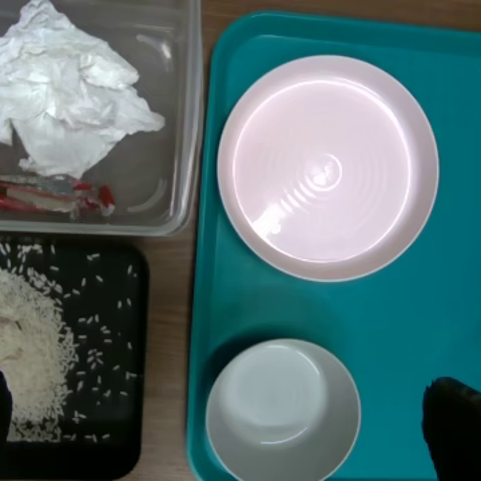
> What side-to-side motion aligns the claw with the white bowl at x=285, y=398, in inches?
right 2.3 inches
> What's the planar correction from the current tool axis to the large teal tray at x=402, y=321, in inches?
right 6.5 inches; down 6.4 inches
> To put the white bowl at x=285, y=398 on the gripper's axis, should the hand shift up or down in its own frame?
down
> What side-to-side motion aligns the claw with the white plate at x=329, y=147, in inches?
right 3.8 inches
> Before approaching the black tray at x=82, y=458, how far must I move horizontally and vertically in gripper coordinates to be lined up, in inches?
left 4.6 inches; down 10.0 inches
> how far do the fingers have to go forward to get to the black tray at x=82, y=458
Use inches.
6.9 inches
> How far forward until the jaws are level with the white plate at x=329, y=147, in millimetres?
304 millimetres
